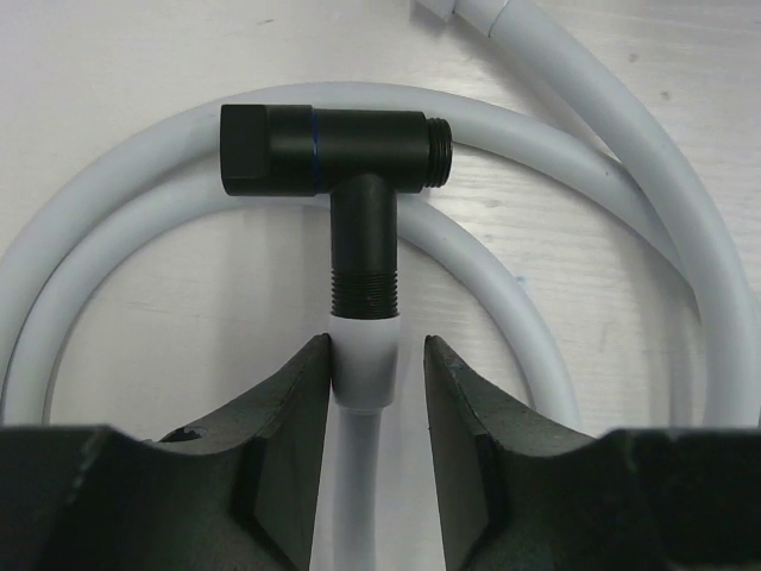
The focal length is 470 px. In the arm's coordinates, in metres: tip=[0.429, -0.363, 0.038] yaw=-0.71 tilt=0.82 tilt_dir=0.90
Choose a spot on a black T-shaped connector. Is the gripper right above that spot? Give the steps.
Black T-shaped connector: pixel (363, 157)
Where the gripper would land: (378, 346)
Error right in the image ≈ -0.003 m
Error up in the image ≈ 0.056 m
Image right, in the arm's axes = (cos(yaw), sin(yaw)) = (cos(-0.71), sin(-0.71)) = (0.758, -0.652)
Image up, in the arm's axes = (-sin(yaw), cos(yaw)) = (0.652, 0.758)
Move = error right × image right + error up × image up = -0.003 × (0.758, -0.652) + 0.056 × (0.652, 0.758) = (0.034, 0.044) m
New position = tip + move = (0.429, -0.363) + (0.034, 0.044) = (0.463, -0.319) m
Distance to move = √(0.034² + 0.044²) = 0.056 m
Lined up (within 0.02 m)? 0.056 ≥ 0.02, so no
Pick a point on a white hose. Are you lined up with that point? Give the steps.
White hose: pixel (524, 30)
Where the gripper would land: (378, 346)
Error right in the image ≈ 0.045 m
Error up in the image ≈ 0.097 m
Image right, in the arm's axes = (cos(yaw), sin(yaw)) = (cos(-0.71), sin(-0.71)) = (0.758, -0.652)
Image up, in the arm's axes = (-sin(yaw), cos(yaw)) = (0.652, 0.758)
Move = error right × image right + error up × image up = 0.045 × (0.758, -0.652) + 0.097 × (0.652, 0.758) = (0.097, 0.044) m
New position = tip + move = (0.429, -0.363) + (0.097, 0.044) = (0.526, -0.319) m
Distance to move = √(0.097² + 0.044²) = 0.107 m
Lined up (within 0.02 m)? 0.107 ≥ 0.02, so no
